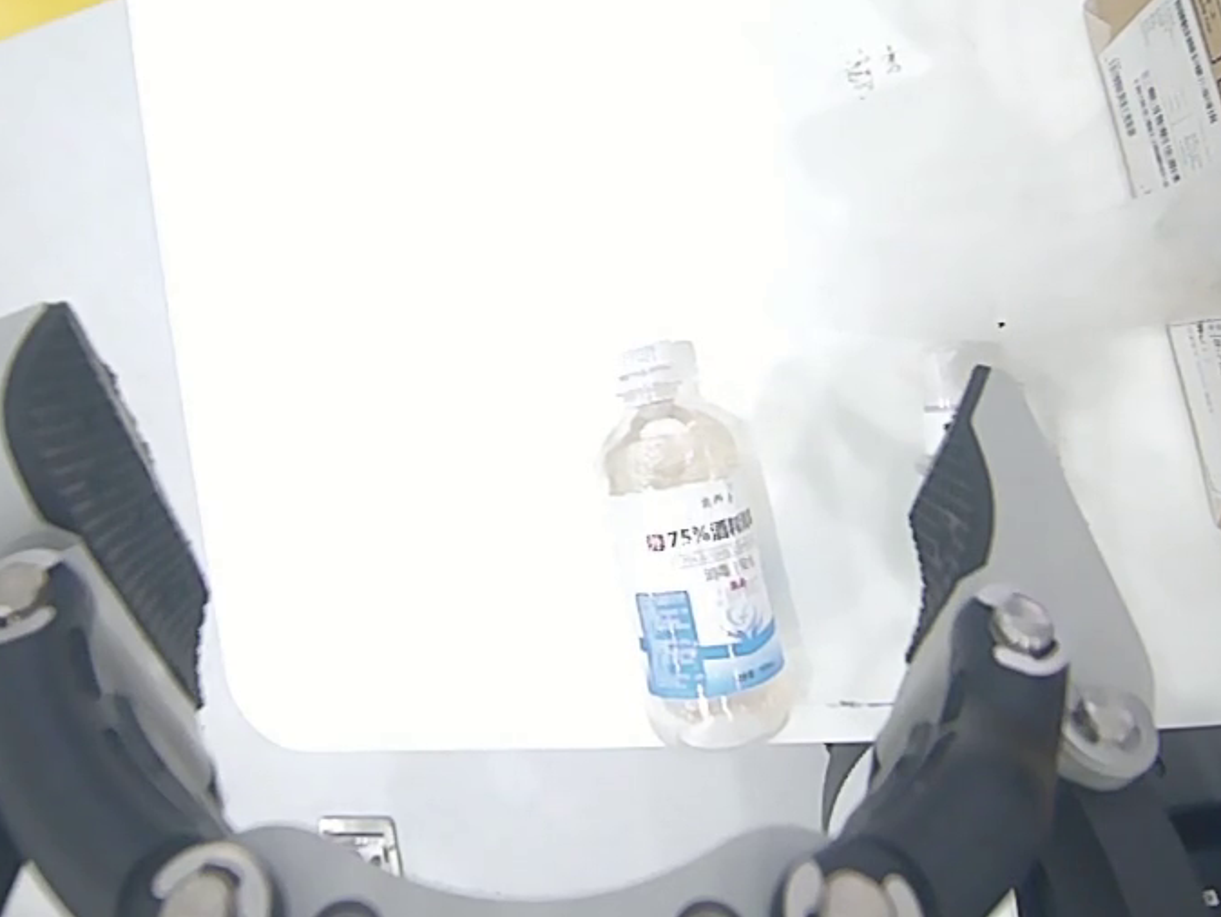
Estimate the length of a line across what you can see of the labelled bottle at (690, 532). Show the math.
Real span ≈ 17.8 cm
Edge pixels: (647, 345), (740, 746)
Span in pixels = √((740 - 647)² + (746 - 345)²) = 412 px
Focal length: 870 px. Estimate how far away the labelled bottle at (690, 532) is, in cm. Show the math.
Depth = focal length × real span / span in pixels = 870 × 17.8 / 412 = 37.6 cm
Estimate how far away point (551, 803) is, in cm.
108.4
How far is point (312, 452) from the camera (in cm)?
49.4
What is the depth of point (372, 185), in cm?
48.1
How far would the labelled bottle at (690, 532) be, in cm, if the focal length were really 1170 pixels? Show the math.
Depth = focal length × real span / span in pixels = 1170 × 17.8 / 412 = 50.5 cm
